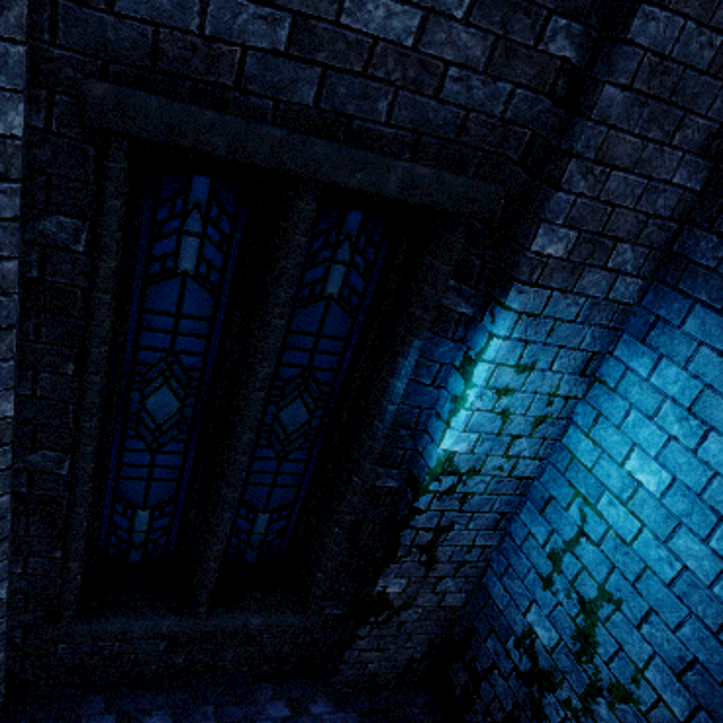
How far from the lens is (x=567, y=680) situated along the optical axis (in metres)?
4.62

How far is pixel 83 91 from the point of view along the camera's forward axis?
292cm

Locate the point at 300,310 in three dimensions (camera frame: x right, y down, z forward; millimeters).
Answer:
(-439, -329, 4369)

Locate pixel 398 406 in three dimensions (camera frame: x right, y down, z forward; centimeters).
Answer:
(25, 35, 461)

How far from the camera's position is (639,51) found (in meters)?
3.63

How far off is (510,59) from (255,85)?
141 cm

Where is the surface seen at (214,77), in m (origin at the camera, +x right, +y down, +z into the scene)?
(-0.74, -1.38, 3.20)

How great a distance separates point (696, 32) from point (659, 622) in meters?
3.40

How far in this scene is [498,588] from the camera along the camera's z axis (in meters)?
5.42

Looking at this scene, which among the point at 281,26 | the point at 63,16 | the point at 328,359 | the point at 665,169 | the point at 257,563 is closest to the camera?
the point at 63,16

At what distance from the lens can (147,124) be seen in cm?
307

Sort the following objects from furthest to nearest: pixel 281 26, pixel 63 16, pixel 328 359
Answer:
pixel 328 359
pixel 281 26
pixel 63 16

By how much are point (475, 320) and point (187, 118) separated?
2272 millimetres

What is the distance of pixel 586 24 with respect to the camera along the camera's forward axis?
3.76 meters

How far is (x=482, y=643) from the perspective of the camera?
18.0 feet

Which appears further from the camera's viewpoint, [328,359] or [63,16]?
[328,359]

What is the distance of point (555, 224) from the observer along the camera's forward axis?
13.0ft

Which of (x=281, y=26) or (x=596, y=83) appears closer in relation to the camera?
(x=281, y=26)

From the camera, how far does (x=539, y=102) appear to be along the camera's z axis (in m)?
3.88

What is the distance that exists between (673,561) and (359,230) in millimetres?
2911

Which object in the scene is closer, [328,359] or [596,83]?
[596,83]

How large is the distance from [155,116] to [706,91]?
301cm

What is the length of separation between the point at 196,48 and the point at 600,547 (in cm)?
404
